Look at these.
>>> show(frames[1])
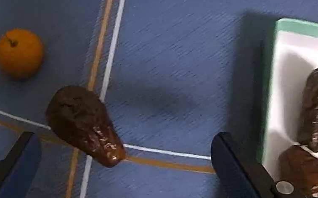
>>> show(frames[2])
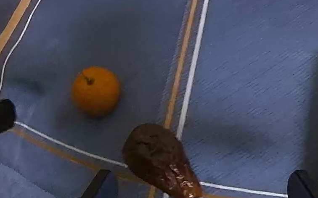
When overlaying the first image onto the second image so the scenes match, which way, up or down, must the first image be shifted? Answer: Down
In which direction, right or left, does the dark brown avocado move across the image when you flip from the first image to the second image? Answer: Right
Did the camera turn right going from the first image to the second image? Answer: No
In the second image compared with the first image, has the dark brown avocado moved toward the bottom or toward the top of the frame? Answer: Toward the bottom
